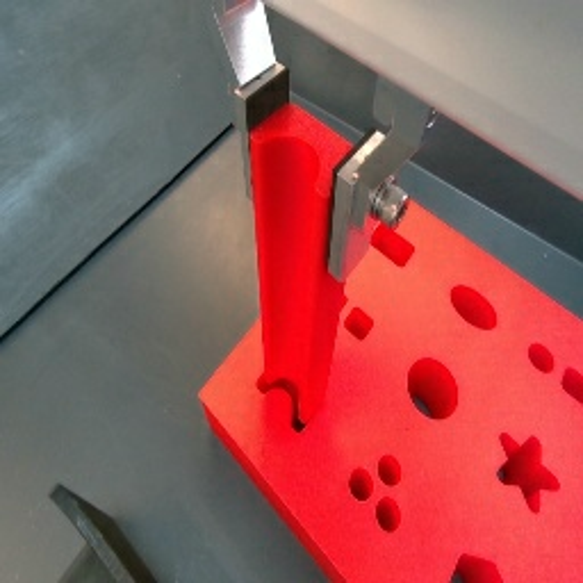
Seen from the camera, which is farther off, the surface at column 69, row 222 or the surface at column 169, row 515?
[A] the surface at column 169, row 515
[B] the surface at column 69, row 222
[B] the surface at column 69, row 222
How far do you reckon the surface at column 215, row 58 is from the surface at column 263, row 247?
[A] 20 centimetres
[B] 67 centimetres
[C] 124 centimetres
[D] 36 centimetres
[D] 36 centimetres
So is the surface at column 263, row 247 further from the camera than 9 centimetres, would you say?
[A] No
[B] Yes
[B] Yes
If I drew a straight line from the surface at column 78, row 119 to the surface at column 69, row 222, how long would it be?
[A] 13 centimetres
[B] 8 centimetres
[B] 8 centimetres
